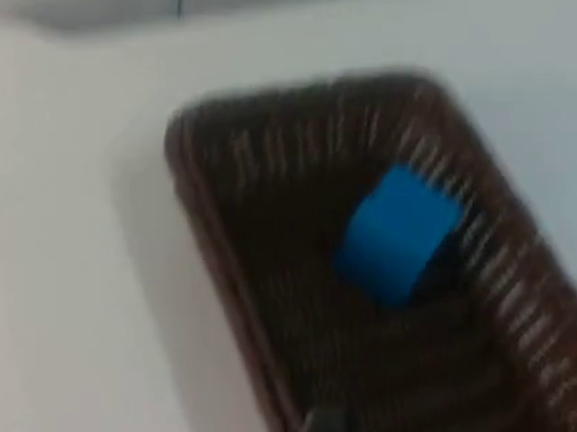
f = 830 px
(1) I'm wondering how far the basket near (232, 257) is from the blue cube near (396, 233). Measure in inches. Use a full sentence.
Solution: Taking depth into account, the blue cube near (396, 233) and the basket near (232, 257) are 3.7 inches apart.
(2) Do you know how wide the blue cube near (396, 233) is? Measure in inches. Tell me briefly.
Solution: In reality, the blue cube near (396, 233) is 2.0 inches wide.
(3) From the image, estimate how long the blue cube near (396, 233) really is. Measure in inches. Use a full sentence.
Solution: The maximum extent of the blue cube near (396, 233) is roughly 2.8 inches.
